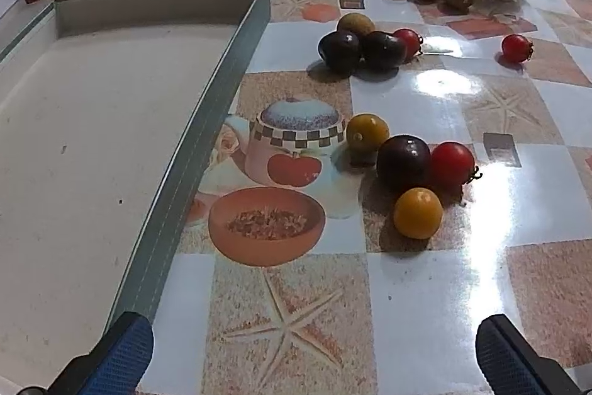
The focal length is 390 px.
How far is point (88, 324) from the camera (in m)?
0.140
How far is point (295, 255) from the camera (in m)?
0.166
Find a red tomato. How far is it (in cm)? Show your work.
Location: (453, 164)
Opposite edges: (454, 142), (454, 187)
Span in the image = 187 - 142 = 45 px
Actual span: about 2.1 cm
Distance from the camera = focal length * actual span / span in the image = 390 * 2.1 / 45 = 18.2 cm
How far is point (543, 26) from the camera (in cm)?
28.1
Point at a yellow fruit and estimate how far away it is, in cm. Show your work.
Location: (418, 212)
Opposite edges: (418, 188), (418, 239)
Span in the image = 239 - 188 = 51 px
Actual span: about 2.2 cm
Distance from the camera = focal length * actual span / span in the image = 390 * 2.2 / 51 = 16.8 cm
